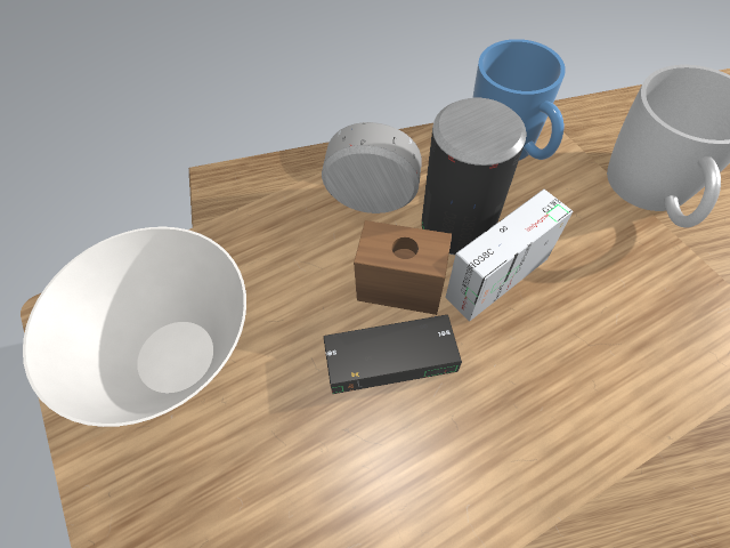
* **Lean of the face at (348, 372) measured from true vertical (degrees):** 90°
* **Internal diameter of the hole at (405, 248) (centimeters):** 2.0 centimetres
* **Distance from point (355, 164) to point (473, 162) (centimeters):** 10.9 centimetres
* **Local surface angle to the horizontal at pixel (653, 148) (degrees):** 88°
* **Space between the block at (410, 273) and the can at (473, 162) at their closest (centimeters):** 1.9 centimetres
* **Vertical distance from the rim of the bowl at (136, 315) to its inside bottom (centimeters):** 7.3 centimetres
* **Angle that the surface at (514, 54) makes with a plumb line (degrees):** 1°
